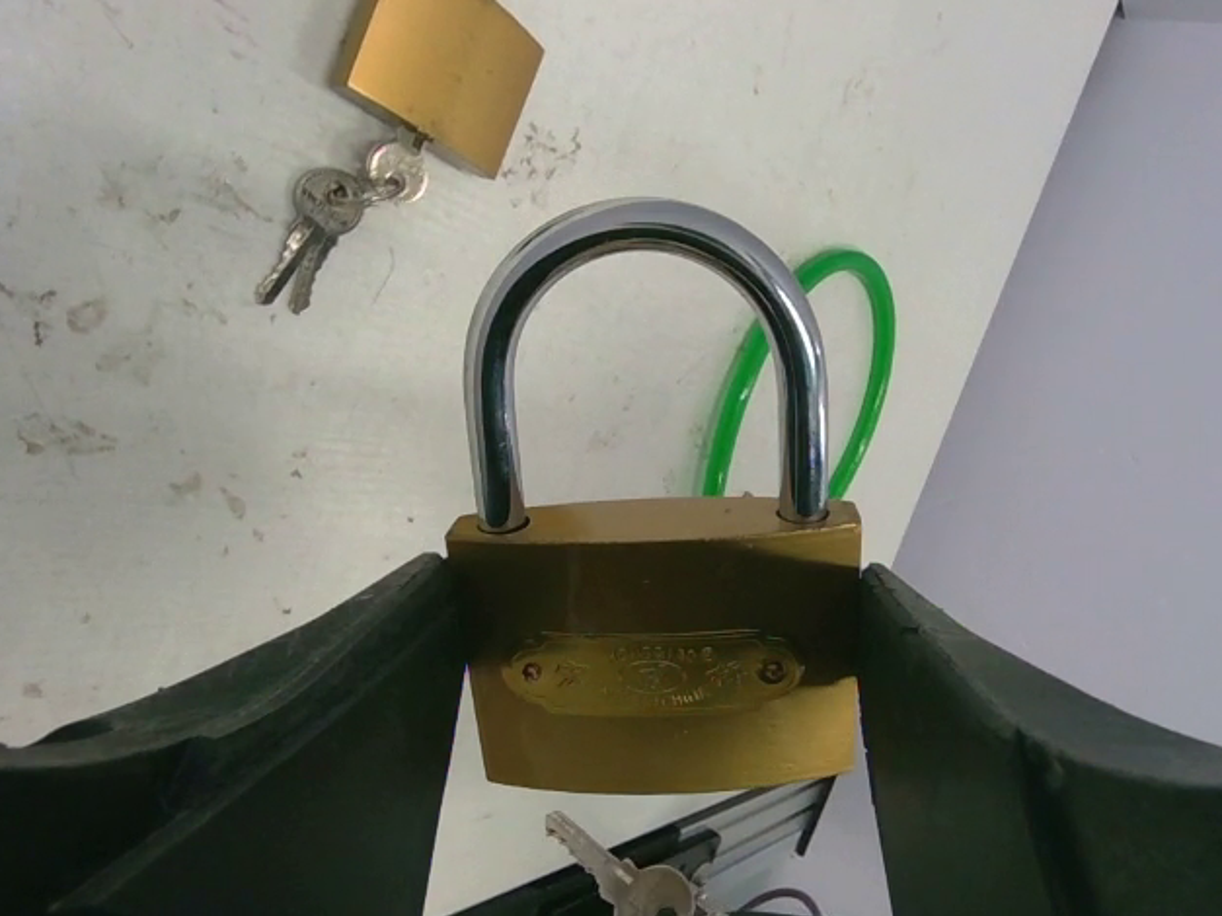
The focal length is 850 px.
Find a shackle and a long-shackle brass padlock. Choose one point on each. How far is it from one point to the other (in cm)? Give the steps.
Shackle: pixel (618, 225), depth ≈ 13.0 cm
Long-shackle brass padlock: pixel (657, 609), depth ≈ 13.8 cm
Gap in the image plane ≈ 6.1 cm
Depth gap = 13.8 - 13.0 = 0.8 cm
Straight-line distance = √(gap in the image plane² + depth gap²) = √(6.1² + 0.8²) = 6.2 cm
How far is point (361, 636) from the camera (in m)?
0.103
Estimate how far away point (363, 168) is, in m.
0.248
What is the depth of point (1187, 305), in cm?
69.2
